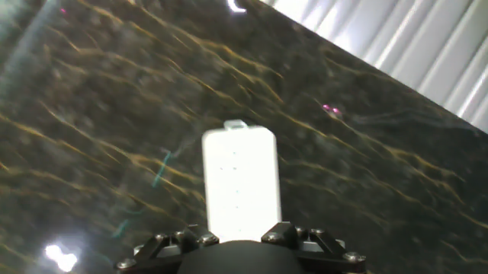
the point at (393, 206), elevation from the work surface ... 0 mm
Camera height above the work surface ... 386 mm
